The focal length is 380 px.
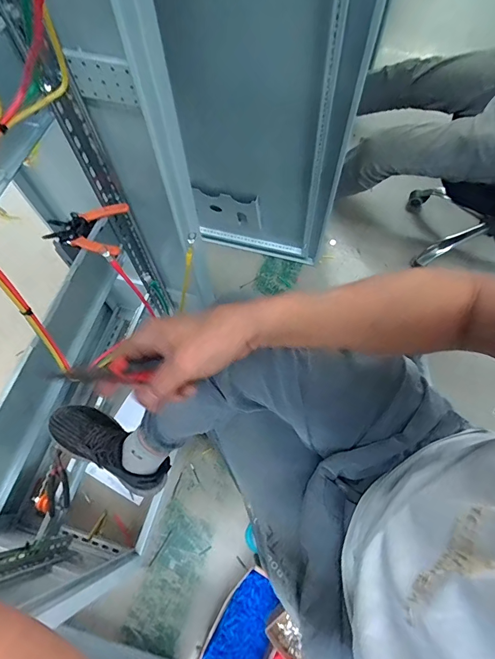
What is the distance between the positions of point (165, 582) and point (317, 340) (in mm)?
931

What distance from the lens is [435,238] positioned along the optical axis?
1411 mm

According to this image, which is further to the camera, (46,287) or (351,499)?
(46,287)

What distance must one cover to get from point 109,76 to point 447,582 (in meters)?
0.631

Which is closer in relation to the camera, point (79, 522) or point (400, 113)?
point (79, 522)

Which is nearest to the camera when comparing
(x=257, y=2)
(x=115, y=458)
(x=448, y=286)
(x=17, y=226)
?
(x=448, y=286)

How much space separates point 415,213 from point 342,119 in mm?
857

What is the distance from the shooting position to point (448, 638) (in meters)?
0.221

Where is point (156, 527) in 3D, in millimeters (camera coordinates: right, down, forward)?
(-249, 542, 1034)

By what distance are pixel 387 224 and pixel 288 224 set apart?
482 mm

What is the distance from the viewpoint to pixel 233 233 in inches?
50.83

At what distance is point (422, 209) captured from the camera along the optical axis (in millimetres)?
1365

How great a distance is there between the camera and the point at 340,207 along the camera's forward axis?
1.375 meters

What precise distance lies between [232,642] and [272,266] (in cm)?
109.0

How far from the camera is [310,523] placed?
48.6cm

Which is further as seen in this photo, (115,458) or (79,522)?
(79,522)

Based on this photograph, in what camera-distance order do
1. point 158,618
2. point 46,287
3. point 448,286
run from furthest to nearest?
point 46,287, point 158,618, point 448,286

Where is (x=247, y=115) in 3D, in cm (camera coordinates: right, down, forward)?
(-0.1, -47.3, 83.5)

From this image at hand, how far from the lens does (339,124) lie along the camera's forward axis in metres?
0.672

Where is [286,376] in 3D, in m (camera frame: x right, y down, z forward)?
(0.051, 0.062, 0.495)

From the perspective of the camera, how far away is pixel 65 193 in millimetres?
787

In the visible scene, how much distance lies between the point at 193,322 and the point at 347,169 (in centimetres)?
86.0

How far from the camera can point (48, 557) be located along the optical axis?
80.5cm
